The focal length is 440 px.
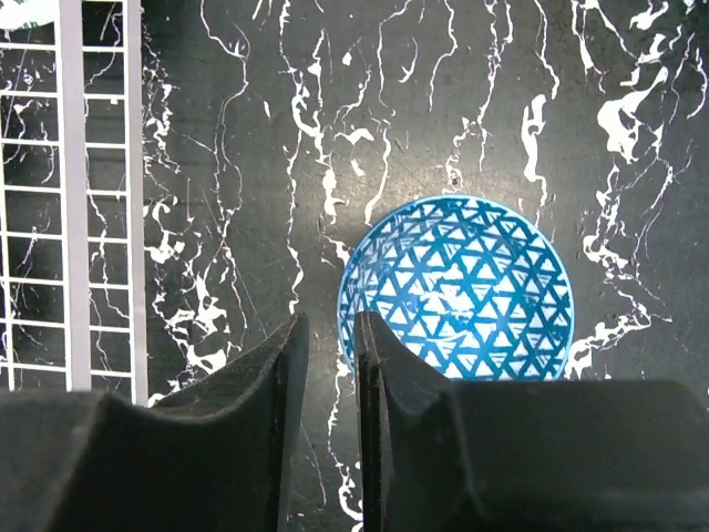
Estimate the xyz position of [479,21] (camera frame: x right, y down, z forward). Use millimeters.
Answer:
(76, -152, 265)

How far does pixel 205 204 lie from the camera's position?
287mm

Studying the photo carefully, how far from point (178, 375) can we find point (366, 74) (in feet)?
0.77

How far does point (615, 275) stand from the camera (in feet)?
0.91

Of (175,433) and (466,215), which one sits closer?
(175,433)

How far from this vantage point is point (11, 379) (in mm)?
302

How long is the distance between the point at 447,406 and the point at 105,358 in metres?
0.33

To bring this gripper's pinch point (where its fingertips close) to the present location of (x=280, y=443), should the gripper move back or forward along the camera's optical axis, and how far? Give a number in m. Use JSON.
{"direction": "back", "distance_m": 0.054}

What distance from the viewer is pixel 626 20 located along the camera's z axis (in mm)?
260

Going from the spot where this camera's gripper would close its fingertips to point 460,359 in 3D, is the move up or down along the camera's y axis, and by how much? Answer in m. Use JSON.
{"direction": "down", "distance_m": 0.035}

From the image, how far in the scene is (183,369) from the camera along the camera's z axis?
30.0cm

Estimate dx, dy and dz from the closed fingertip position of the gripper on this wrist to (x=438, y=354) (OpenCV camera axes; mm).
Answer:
(56, 32, 105)

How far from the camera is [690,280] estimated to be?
0.896ft

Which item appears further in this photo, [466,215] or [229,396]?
[466,215]

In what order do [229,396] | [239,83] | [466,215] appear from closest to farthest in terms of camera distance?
[229,396], [466,215], [239,83]

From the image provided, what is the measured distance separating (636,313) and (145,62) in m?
0.36

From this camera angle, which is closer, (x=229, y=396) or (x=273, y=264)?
(x=229, y=396)

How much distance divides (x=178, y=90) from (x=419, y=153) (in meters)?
0.16

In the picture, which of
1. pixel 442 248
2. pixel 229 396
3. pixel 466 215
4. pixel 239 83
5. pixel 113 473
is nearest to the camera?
pixel 113 473

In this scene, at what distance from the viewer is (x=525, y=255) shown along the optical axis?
228mm

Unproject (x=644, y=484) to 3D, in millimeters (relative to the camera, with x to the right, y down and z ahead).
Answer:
(20, 15, 29)

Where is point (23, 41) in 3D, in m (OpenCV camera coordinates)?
(-0.217, -0.150, 0.283)

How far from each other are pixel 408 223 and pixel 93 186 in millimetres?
216

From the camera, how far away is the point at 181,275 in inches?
11.55

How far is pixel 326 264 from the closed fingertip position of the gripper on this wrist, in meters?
0.14

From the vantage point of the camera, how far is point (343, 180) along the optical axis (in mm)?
280

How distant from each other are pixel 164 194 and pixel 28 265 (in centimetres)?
11.1
